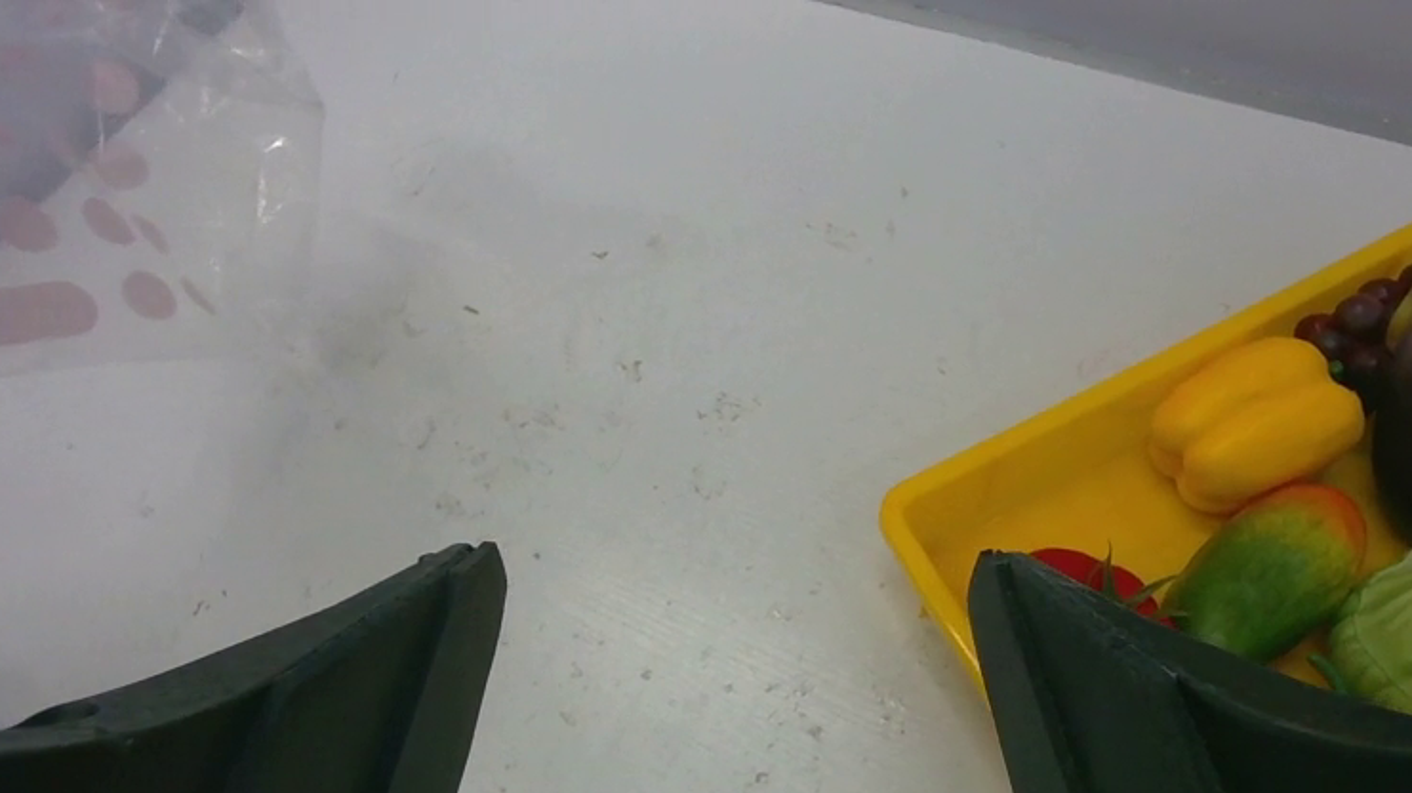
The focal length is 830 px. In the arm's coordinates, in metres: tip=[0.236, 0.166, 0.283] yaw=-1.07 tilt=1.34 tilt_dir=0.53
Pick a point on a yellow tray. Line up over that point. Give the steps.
Yellow tray: pixel (1056, 485)
Spot straight below the gripper: (815, 753)
Gap right in the picture ≈ 0.133 m
Gap up in the picture ≈ 0.133 m
Picture right, in the arm's axes = (cos(yaw), sin(yaw)) = (cos(-1.07), sin(-1.07)) = (0.480, -0.877)
Picture up, in the arm's axes = (-sin(yaw), cos(yaw)) = (0.877, 0.480)
Move = gap right × picture right + gap up × picture up = 0.133 × (0.480, -0.877) + 0.133 × (0.877, 0.480) = (0.180, -0.053) m
New position = tip + move = (0.236, 0.166) + (0.180, -0.053) = (0.416, 0.113) m
Distance to move = √(0.180² + (-0.053)²) = 0.188 m
Lined up before moving (within 0.02 m)? 0.188 ≥ 0.02, so no
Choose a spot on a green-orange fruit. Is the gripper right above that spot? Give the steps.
Green-orange fruit: pixel (1270, 576)
Spot straight below the gripper: (815, 753)
Gap right in the picture ≈ 0.201 m
Gap up in the picture ≈ 0.061 m
Picture right, in the arm's axes = (cos(yaw), sin(yaw)) = (cos(-1.07), sin(-1.07)) = (0.480, -0.877)
Picture up, in the arm's axes = (-sin(yaw), cos(yaw)) = (0.877, 0.480)
Move = gap right × picture right + gap up × picture up = 0.201 × (0.480, -0.877) + 0.061 × (0.877, 0.480) = (0.150, -0.147) m
New position = tip + move = (0.236, 0.166) + (0.150, -0.147) = (0.386, 0.019) m
Distance to move = √(0.150² + (-0.147)²) = 0.210 m
Lined up (within 0.02 m)? 0.210 ≥ 0.02, so no
